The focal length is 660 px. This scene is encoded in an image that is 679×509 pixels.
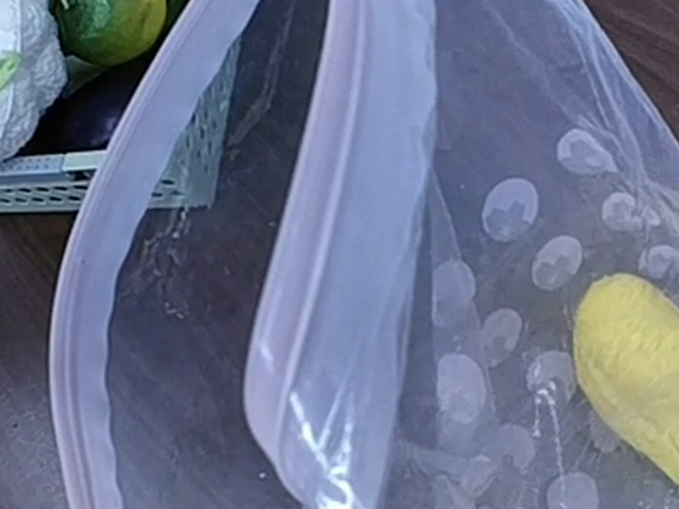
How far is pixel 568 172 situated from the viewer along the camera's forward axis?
0.359 meters

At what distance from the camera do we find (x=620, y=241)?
0.344 metres

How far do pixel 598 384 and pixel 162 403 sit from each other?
0.233m

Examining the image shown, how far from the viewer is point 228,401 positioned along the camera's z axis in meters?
0.350

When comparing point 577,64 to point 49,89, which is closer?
point 49,89

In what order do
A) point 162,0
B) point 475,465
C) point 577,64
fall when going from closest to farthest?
point 475,465 → point 162,0 → point 577,64

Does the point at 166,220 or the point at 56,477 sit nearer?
the point at 56,477

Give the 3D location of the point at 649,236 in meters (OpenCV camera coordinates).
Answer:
(0.175, -0.008, 0.344)

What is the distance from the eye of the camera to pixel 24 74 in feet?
0.986

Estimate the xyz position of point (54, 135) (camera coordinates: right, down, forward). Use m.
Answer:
(-0.166, -0.066, 0.352)

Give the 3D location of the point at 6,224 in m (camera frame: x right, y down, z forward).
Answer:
(-0.233, -0.017, 0.419)

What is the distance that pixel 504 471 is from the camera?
0.303m

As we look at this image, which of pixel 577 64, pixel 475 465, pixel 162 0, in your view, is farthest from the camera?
pixel 577 64

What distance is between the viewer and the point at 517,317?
0.330m

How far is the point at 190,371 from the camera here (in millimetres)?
360

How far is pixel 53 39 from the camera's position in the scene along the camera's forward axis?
12.69 inches

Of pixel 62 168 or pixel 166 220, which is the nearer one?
pixel 62 168

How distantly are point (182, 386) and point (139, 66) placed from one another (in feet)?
0.600

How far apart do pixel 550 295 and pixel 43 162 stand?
0.914 feet

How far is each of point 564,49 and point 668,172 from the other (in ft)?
0.335

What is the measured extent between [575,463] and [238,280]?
0.211 m

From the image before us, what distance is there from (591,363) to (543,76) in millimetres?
176

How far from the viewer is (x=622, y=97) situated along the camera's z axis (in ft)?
1.203
